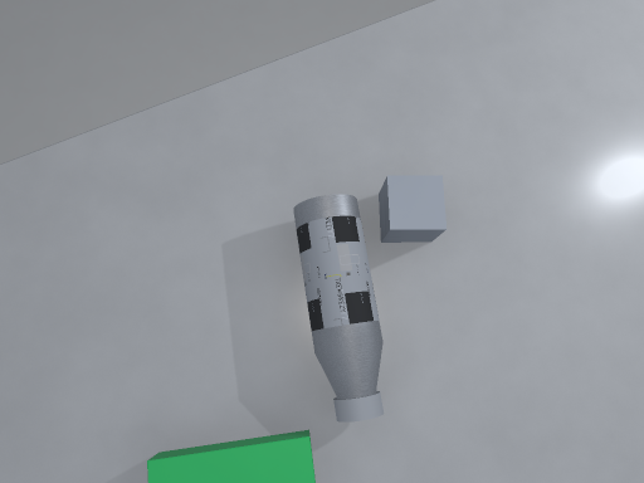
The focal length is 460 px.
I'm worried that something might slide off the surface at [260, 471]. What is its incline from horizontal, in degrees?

0 degrees

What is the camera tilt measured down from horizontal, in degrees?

77 degrees

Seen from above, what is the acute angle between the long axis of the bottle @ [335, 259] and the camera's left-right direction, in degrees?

81 degrees

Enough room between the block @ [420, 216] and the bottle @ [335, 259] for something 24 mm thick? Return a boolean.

false

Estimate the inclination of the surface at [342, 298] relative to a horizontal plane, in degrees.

2 degrees

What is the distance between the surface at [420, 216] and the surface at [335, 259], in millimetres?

65 mm

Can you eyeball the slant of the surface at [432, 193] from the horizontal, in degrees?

0 degrees

